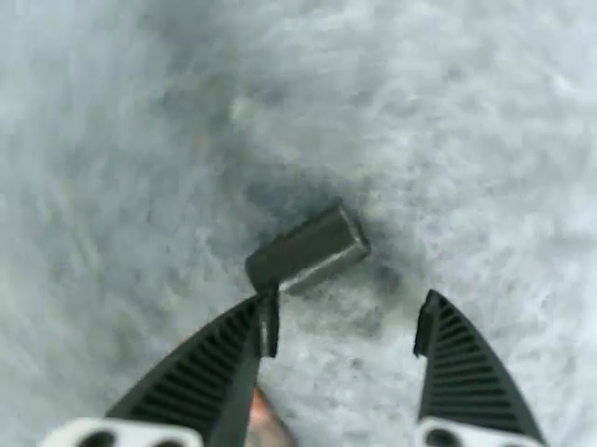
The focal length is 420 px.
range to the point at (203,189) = 13.9 cm
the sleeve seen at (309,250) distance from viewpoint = 12.5 cm
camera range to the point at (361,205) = 13.2 cm
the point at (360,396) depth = 13.8 cm
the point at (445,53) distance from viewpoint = 12.4 cm
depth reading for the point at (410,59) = 12.5 cm
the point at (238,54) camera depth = 13.3 cm
